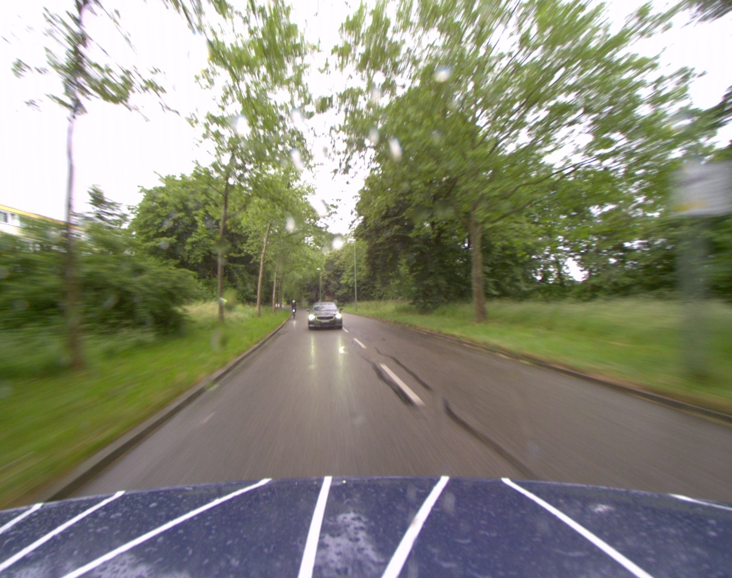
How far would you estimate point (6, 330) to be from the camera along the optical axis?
7540mm

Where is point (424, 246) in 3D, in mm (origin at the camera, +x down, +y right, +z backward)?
(-2915, 3873, -24814)

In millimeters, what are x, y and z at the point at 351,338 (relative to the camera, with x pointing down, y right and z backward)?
(2148, -736, -14771)

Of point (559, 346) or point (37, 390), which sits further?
point (559, 346)

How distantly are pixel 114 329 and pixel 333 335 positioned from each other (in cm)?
885

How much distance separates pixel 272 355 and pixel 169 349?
315 centimetres

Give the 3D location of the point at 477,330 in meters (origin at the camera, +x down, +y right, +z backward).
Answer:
(1.64, 4.24, -14.09)

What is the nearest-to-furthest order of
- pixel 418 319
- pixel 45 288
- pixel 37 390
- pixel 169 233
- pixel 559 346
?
pixel 37 390, pixel 45 288, pixel 559 346, pixel 418 319, pixel 169 233

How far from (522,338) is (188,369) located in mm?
10267

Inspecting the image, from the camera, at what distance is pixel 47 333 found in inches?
308

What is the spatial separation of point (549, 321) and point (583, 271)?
30013mm

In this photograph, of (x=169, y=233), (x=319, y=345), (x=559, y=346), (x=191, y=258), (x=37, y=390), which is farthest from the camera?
(x=191, y=258)

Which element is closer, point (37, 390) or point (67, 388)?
point (37, 390)

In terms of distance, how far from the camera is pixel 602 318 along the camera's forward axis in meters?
12.7

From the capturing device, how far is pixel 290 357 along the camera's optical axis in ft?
33.8

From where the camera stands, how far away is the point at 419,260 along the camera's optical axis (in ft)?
91.8

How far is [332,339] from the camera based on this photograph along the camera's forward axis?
14.7 meters

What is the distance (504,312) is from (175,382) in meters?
17.2

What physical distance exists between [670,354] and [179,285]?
46.2 feet

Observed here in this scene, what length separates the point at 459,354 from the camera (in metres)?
10.7

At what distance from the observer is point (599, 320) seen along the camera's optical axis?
37.2 ft

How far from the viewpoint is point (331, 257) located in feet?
211

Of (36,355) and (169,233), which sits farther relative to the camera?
(169,233)
